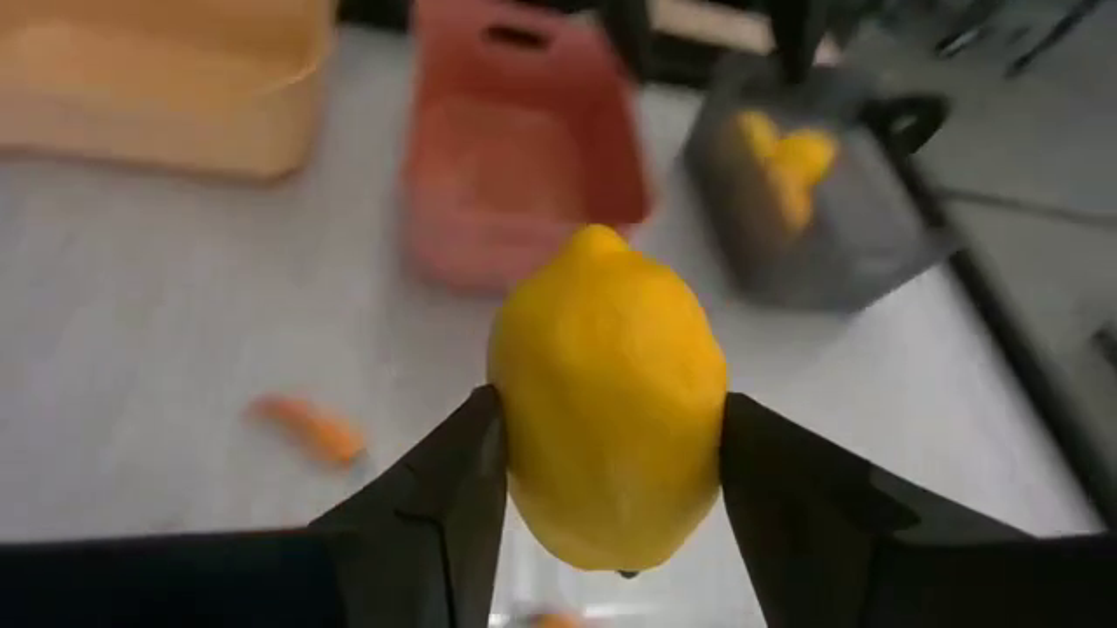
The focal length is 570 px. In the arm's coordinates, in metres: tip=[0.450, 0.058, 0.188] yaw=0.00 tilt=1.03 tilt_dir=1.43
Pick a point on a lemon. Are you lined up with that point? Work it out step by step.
Lemon: at (608, 400)
Going straight down, the gripper lands at: (613, 415)
Gap right in the picture: about -0.008 m
Gap up in the picture: about -0.008 m (measured parallel to the ground, though from here the point appears above the landing spot)
Picture right, in the arm's axes = (cos(yaw), sin(yaw)) = (cos(0.00), sin(0.00)) = (1.000, 0.000)
Picture up, in the arm's axes = (-sin(yaw), cos(yaw)) = (0.000, 1.000)
Move = gap right * picture right + gap up * picture up = -0.008 * (1.000, 0.000) + (-0.008) * (0.000, 1.000) = (-0.008, -0.008) m
New position = tip + move = (0.450, 0.058) + (-0.008, -0.008) = (0.442, 0.050) m
Distance to move = sqrt((-0.008)^2 + (-0.008)^2) = 0.011 m
Lined up (within 0.02 m)? 0.011 < 0.02, so yes
